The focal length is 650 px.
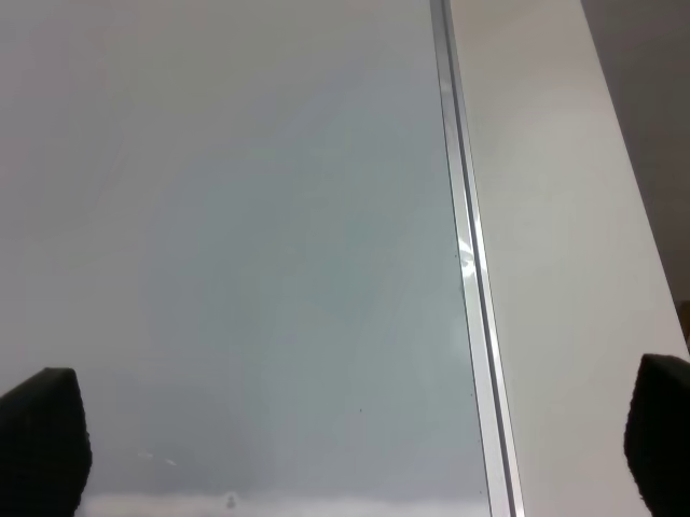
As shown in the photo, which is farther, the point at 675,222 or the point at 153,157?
the point at 675,222

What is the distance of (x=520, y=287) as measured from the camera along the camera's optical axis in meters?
0.42

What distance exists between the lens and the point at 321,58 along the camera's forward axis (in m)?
0.54

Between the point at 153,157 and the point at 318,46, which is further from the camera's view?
the point at 318,46

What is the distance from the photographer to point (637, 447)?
120mm

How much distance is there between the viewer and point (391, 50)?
1.815ft

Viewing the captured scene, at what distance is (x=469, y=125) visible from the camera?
0.51m

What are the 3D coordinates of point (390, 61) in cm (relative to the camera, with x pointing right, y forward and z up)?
(4.0, 54.5, 16.8)

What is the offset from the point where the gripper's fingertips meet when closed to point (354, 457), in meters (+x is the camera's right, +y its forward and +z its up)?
(0.002, 0.239, -0.076)

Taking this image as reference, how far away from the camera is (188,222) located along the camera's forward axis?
438 millimetres

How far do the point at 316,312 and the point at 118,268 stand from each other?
0.13 metres

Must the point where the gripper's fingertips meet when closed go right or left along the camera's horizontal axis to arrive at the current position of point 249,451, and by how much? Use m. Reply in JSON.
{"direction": "left", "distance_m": 0.055}

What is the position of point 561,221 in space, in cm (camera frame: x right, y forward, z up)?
(15.3, 45.8, 2.9)

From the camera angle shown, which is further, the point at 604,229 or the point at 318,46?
the point at 318,46

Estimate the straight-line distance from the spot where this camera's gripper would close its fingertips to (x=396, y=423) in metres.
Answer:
0.26

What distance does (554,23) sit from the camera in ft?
1.95

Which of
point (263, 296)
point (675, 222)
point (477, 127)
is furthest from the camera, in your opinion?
point (675, 222)

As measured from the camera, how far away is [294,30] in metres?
0.56

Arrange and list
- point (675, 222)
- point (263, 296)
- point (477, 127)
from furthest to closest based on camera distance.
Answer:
point (675, 222) > point (477, 127) > point (263, 296)

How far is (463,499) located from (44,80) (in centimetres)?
42.0

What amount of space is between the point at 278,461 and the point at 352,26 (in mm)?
382

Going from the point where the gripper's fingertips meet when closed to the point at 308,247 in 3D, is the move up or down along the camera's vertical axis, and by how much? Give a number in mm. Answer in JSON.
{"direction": "up", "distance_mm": 41}

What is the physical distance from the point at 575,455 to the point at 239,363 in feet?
0.64

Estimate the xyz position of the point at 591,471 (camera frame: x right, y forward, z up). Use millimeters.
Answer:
(136, 358, -114)

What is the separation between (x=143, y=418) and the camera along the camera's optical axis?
363 millimetres

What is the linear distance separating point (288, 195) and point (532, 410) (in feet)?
0.70

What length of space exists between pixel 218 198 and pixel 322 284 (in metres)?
0.10
